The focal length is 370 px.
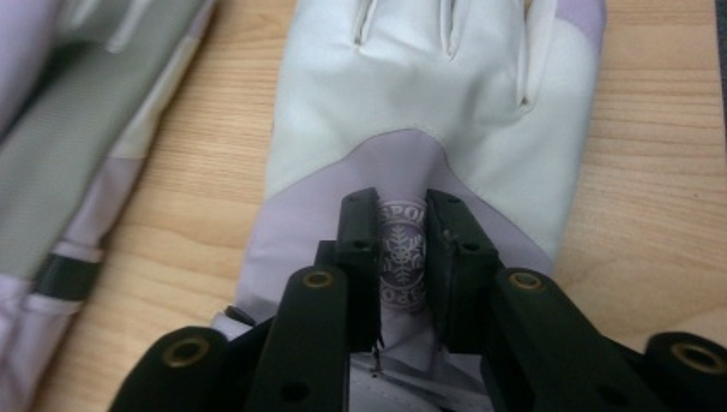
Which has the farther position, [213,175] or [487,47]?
[213,175]

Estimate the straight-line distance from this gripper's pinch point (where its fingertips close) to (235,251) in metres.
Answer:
0.073

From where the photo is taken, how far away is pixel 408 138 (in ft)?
0.303

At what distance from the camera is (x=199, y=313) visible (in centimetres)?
14.6

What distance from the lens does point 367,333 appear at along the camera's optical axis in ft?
0.239

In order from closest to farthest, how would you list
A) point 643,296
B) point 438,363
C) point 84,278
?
point 438,363
point 643,296
point 84,278

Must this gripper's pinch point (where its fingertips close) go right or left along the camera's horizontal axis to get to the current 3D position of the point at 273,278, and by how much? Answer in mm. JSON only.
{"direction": "left", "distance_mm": 34}

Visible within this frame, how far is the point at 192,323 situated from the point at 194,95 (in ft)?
0.343

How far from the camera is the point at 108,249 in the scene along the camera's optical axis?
6.32 inches

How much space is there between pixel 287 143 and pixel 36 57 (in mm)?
111

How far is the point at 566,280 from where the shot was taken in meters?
0.128

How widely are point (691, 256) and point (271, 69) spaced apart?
18.0cm

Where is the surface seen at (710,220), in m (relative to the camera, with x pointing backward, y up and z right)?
(-0.126, -0.005, 0.118)

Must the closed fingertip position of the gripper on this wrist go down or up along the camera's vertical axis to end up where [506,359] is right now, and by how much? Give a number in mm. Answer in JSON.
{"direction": "down", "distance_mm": 20}

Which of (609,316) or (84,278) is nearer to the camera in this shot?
(609,316)

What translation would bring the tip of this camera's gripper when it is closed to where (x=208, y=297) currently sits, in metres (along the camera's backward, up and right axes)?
(-0.035, -0.030, -0.070)

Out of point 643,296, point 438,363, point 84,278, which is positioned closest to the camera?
point 438,363

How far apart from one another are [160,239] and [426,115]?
127mm

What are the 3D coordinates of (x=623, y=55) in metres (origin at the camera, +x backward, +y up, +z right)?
(-0.148, 0.060, 0.104)

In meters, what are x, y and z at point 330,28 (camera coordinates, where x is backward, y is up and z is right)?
(-0.104, 0.050, -0.009)

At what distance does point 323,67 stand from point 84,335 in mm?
146

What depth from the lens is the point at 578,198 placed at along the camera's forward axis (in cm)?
13.5

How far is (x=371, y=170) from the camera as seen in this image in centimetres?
9.6

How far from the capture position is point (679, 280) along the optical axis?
0.122 metres

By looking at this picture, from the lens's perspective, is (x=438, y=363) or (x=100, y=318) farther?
(x=100, y=318)

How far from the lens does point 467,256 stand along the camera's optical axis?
71mm
